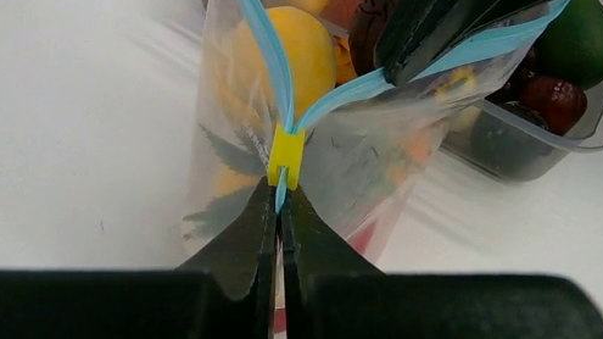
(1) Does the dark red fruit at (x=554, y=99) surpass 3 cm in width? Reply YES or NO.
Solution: YES
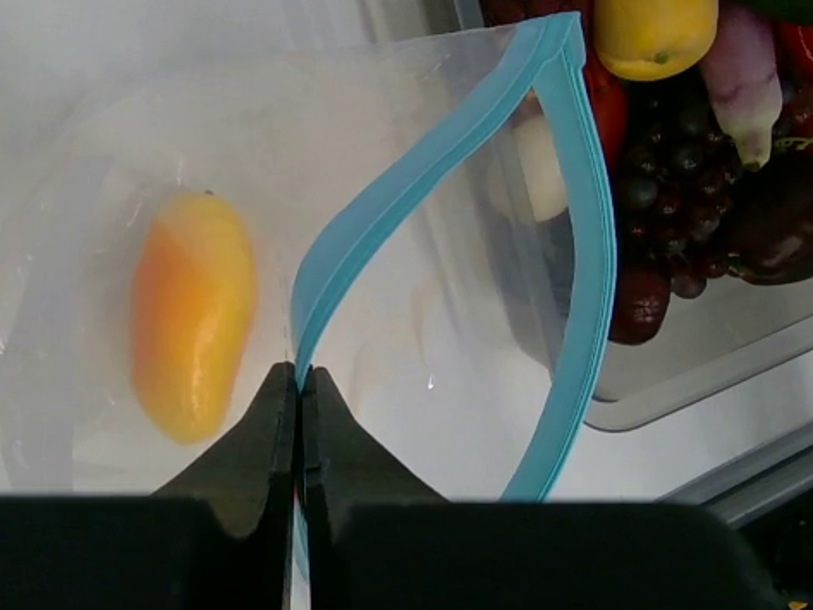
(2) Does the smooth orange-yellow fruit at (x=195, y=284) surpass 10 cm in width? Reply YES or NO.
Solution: NO
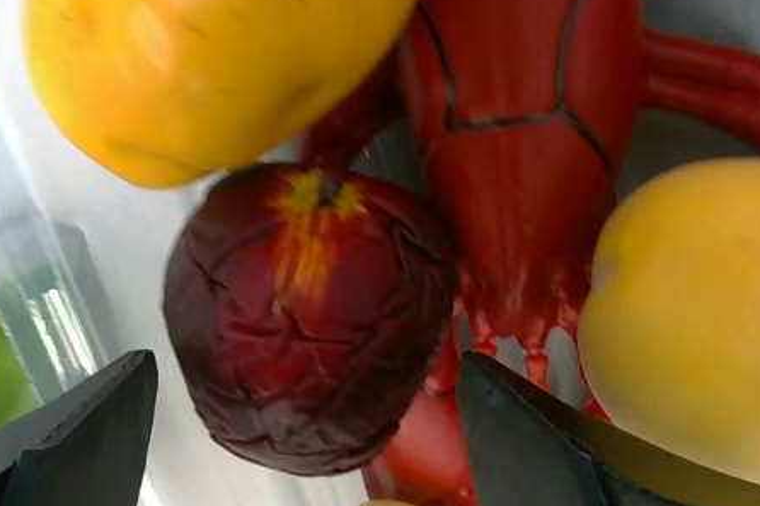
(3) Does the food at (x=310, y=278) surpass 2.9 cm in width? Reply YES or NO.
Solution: YES
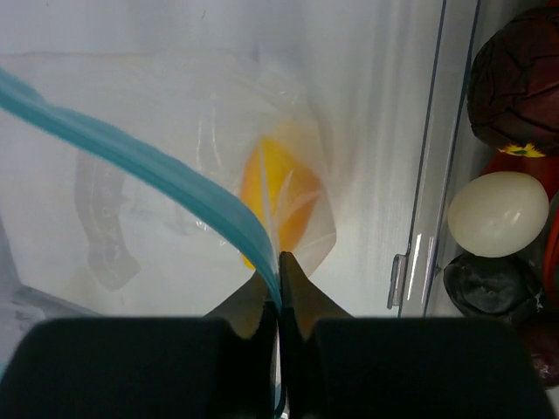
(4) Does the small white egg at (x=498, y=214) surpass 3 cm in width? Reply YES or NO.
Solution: YES
